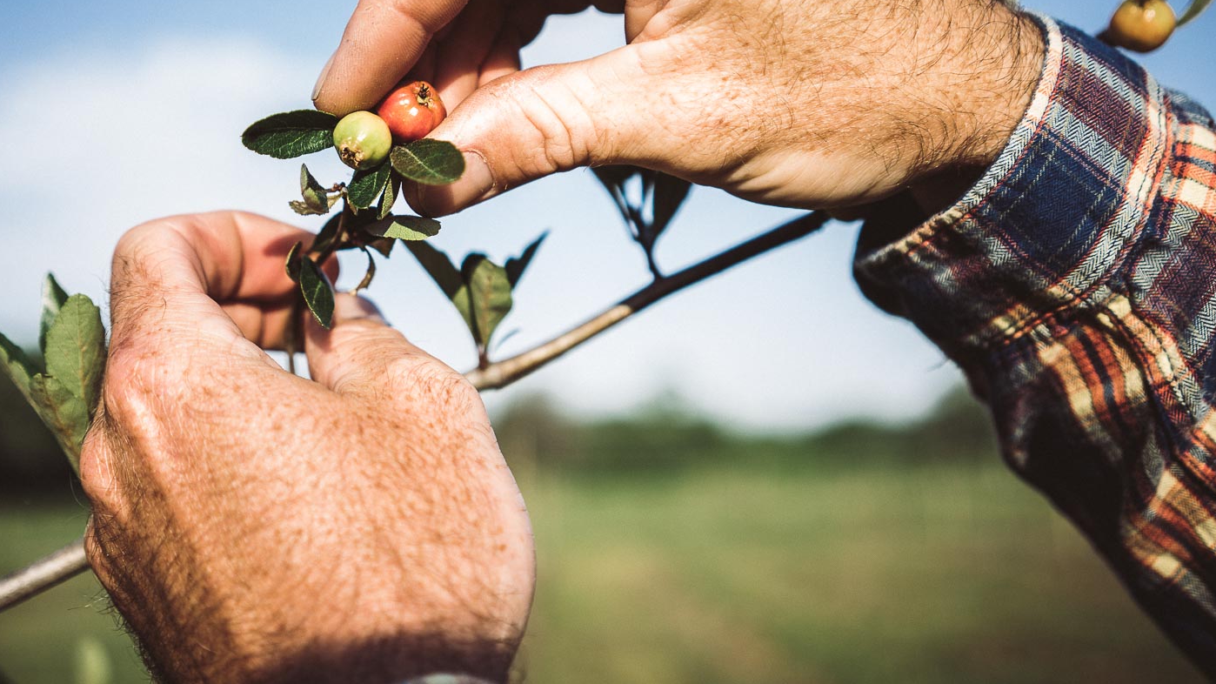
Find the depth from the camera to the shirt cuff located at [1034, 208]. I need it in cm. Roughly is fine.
approximately 21 centimeters
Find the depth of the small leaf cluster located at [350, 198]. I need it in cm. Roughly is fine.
approximately 20 centimeters
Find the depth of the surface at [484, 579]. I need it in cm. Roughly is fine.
approximately 17 centimeters
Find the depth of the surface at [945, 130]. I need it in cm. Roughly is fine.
approximately 21 centimeters
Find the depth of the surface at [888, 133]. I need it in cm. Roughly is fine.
approximately 21 centimeters
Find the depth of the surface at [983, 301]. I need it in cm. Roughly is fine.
approximately 23 centimeters
